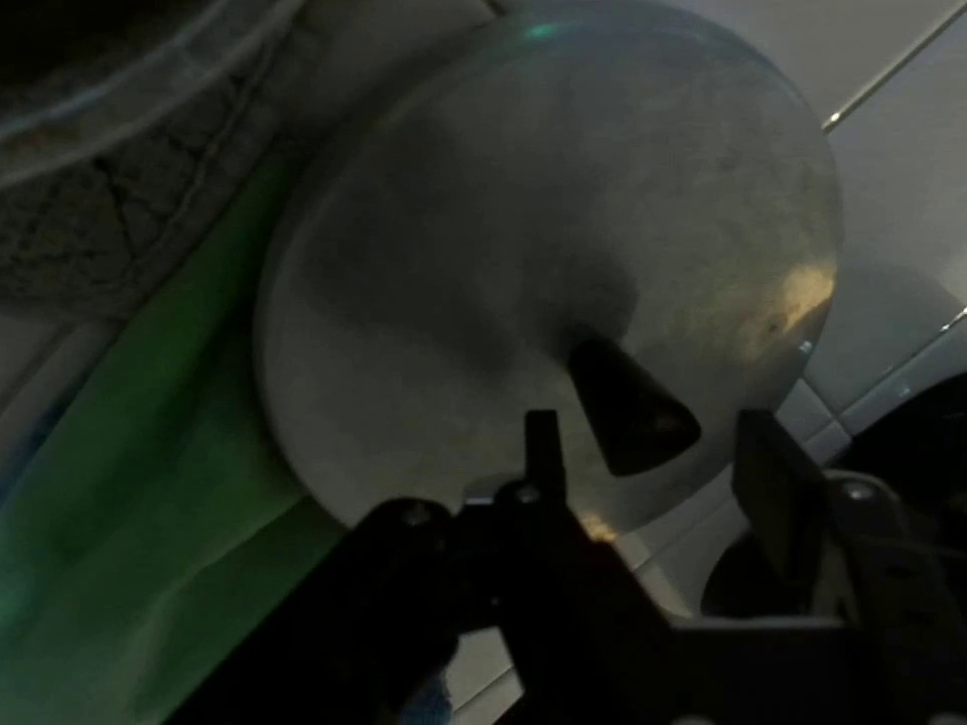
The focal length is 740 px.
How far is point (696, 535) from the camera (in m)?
0.302
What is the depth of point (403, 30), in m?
0.152
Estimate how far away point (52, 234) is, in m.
0.146
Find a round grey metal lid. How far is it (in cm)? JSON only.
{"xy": [435, 233], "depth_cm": 15.3}
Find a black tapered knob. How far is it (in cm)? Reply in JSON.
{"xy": [625, 404], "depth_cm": 15.8}
